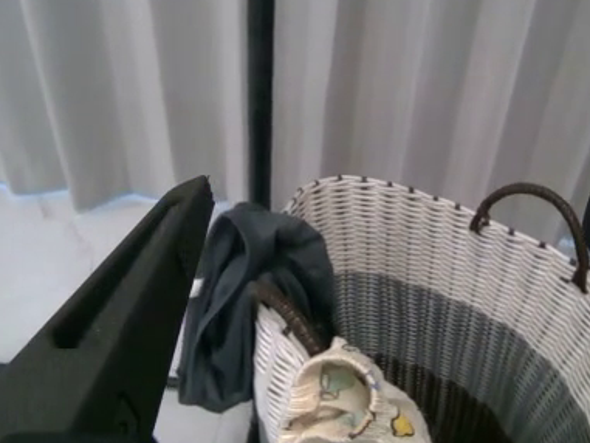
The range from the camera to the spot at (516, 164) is 1162 millimeters.
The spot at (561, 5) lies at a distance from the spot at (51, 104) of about 1148 millimeters.
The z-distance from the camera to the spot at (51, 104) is 1212 millimeters.
